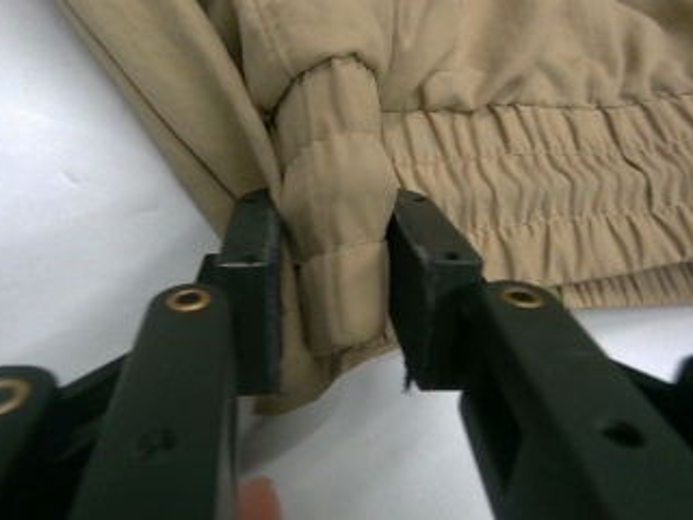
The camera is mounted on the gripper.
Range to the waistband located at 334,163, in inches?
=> Roughly 3.3 inches
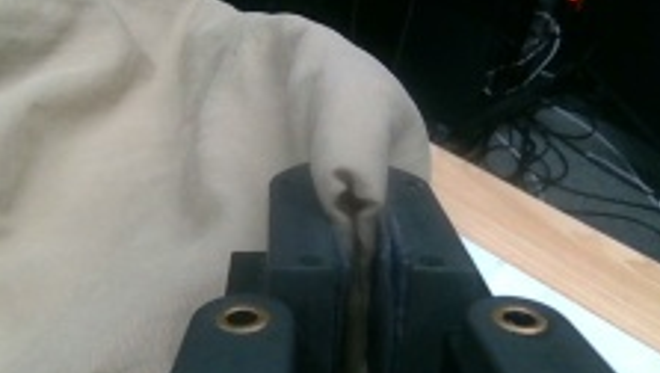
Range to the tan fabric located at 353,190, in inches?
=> Roughly 3.9 inches
